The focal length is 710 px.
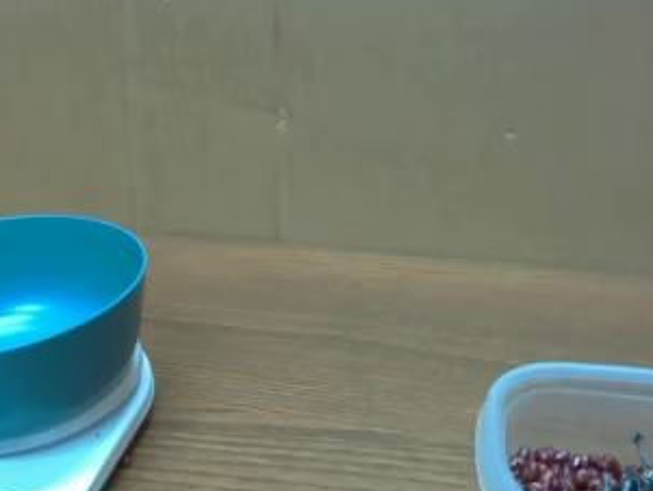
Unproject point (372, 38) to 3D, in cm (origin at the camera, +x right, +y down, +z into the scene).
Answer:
(3.5, -16.6, 57.5)

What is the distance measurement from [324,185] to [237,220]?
0.298 ft

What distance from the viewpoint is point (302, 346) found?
0.490 metres

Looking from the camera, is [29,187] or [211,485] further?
[29,187]

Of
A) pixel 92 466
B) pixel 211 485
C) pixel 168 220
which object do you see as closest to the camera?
pixel 92 466

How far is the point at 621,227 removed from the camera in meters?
0.594

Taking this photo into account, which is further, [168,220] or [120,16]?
[168,220]

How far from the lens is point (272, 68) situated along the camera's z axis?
1.963ft

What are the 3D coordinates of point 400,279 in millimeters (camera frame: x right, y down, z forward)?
(59, 28, 592)

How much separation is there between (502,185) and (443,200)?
49mm

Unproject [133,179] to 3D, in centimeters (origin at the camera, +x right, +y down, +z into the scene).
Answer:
(-18.6, -6.3, 66.2)

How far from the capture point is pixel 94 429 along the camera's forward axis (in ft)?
1.182

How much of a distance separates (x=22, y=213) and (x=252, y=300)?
0.306 meters

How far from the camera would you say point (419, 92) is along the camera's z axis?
583mm

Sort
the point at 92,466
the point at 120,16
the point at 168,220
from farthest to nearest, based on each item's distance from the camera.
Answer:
the point at 168,220
the point at 120,16
the point at 92,466

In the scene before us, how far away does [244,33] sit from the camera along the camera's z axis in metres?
0.591

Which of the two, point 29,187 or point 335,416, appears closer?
point 335,416

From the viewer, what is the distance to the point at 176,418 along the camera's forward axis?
0.413 metres

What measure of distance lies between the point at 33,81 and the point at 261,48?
22.6 centimetres

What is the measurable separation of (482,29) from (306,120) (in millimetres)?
157

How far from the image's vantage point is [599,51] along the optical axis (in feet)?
1.797

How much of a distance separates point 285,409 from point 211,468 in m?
0.065

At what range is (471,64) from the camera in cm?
56.8
